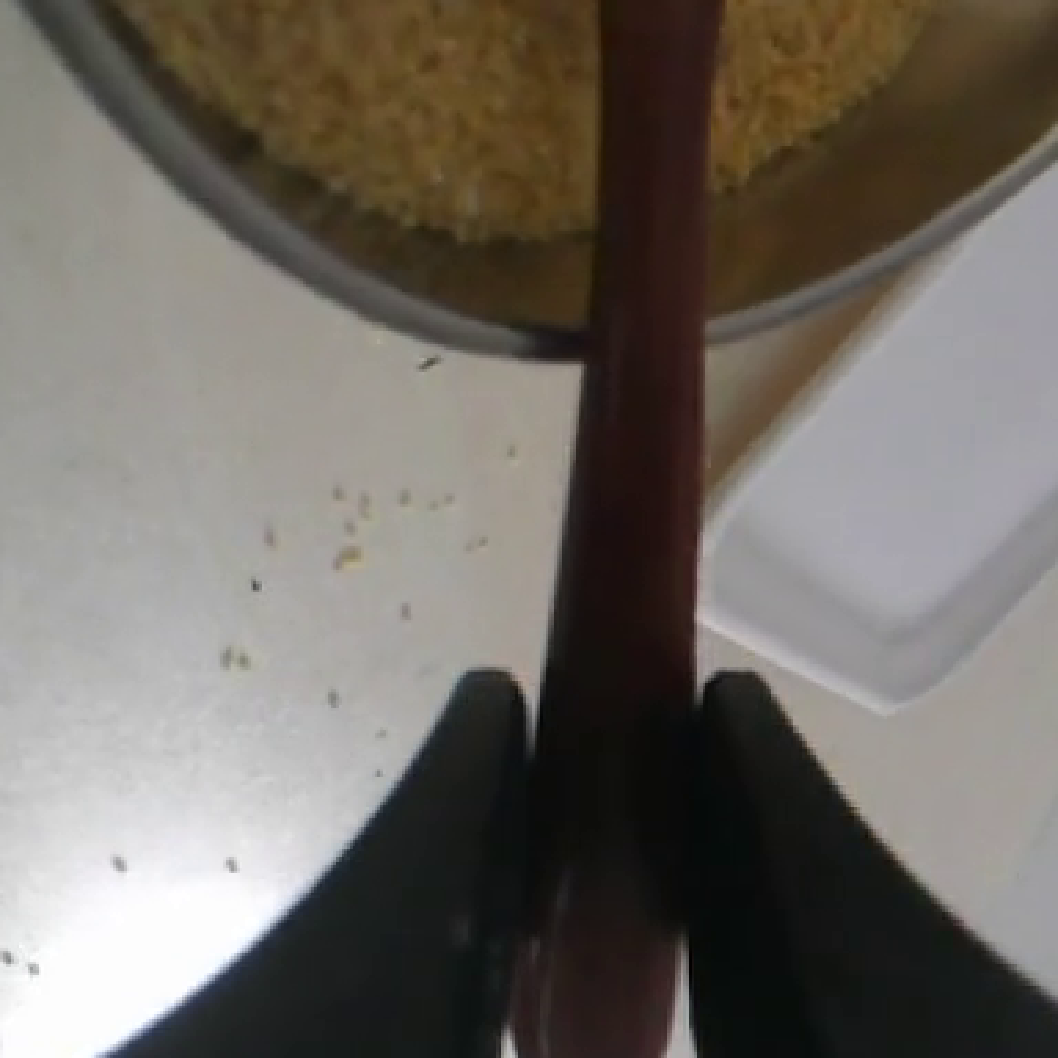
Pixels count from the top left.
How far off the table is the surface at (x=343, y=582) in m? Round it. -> 0.00 metres
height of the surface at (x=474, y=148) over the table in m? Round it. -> 0.05 metres
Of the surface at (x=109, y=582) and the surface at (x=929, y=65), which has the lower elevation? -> the surface at (x=109, y=582)
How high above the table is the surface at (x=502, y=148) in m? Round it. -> 0.05 metres
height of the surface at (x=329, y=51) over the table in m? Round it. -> 0.05 metres
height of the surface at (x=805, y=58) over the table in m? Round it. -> 0.05 metres
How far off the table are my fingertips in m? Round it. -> 0.08 metres
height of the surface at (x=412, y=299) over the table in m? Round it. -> 0.06 metres
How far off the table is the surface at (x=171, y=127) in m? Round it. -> 0.06 metres
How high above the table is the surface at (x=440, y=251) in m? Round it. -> 0.06 metres
